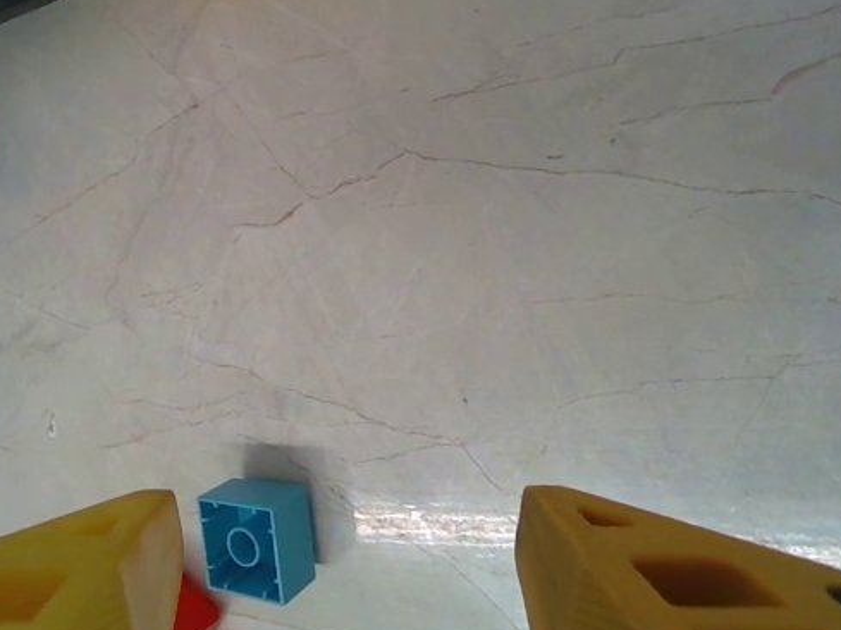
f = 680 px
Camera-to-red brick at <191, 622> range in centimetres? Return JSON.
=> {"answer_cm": 24.2}
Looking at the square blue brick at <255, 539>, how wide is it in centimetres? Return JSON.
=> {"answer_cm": 3.8}
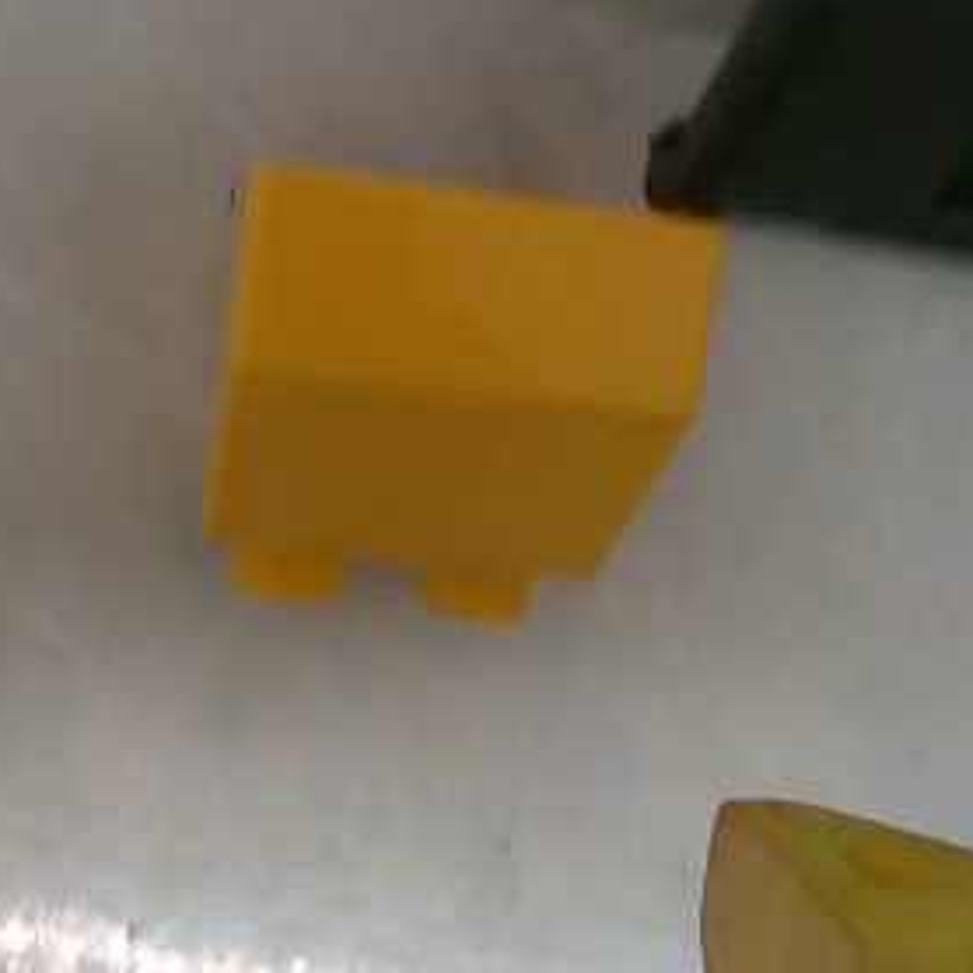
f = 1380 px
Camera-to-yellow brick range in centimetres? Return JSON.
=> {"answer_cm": 8.9}
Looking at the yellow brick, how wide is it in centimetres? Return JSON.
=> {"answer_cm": 3.1}
